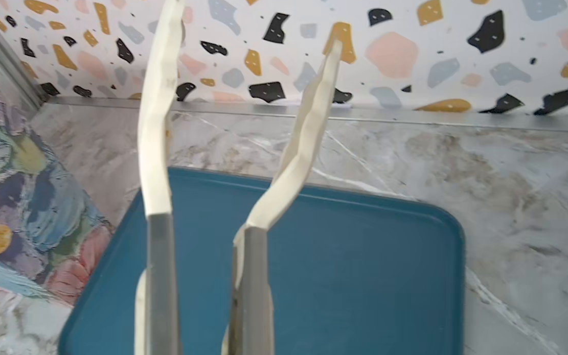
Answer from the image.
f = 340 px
Q1. Please verify whether the lens is less than 120 cm from the spot at pixel (266, 91). True or false?
A1. true

Q2. What's the distance to the spot at pixel (98, 308) from the camera position (centimeters)? Roughly is fine.
A2. 36 cm

Q3. For this image, determine the depth of the spot at pixel (230, 108). Use centimeters. Roughly is fine.
A3. 56 cm

Q4. Compute the depth of the spot at pixel (243, 166) in camera coordinates. Use centimeters. Roughly is fine.
A4. 47 cm

Q5. whats closer to the camera the spot at pixel (509, 165) or the spot at pixel (62, 228)
A5. the spot at pixel (62, 228)

Q6. How far is the spot at pixel (448, 134) from where the picture was taken (centimeters)? Roughly is fine.
A6. 46 cm

